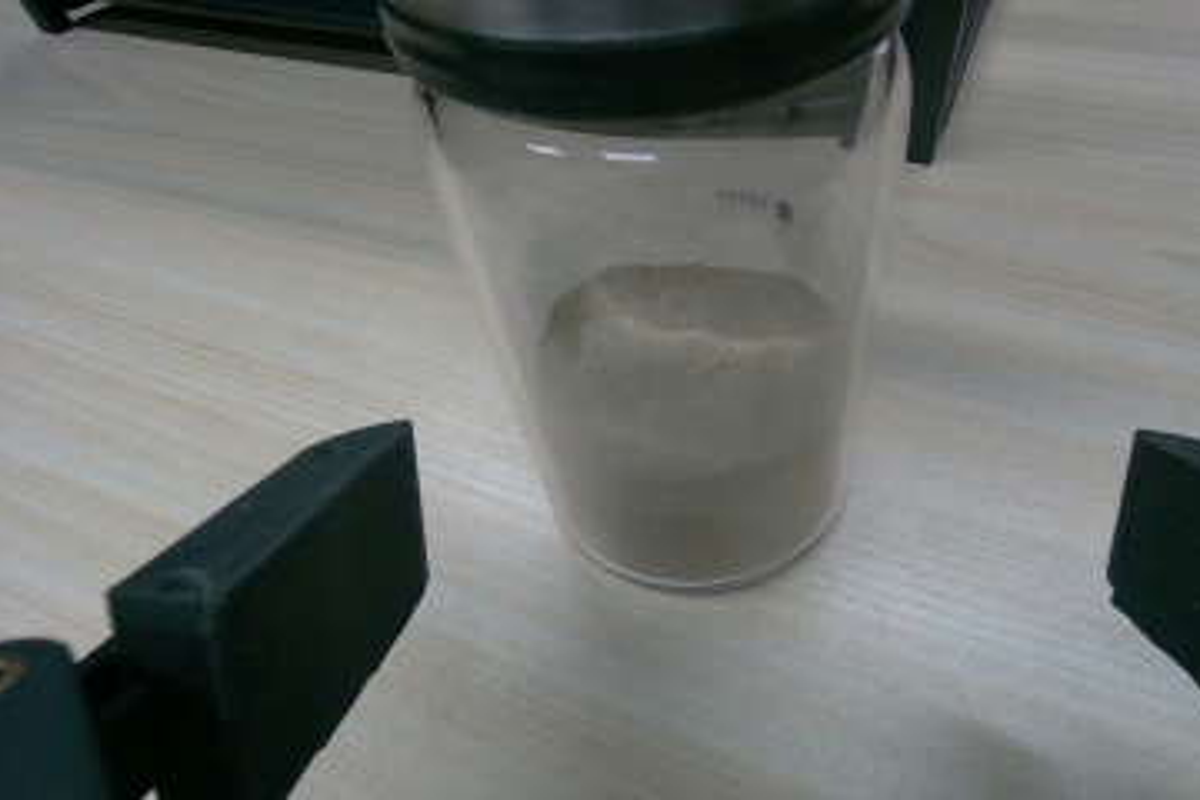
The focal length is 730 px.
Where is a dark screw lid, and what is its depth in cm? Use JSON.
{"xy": [638, 41], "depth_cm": 6.1}
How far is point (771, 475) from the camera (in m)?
0.112
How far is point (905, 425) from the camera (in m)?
0.159
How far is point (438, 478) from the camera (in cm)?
15.6
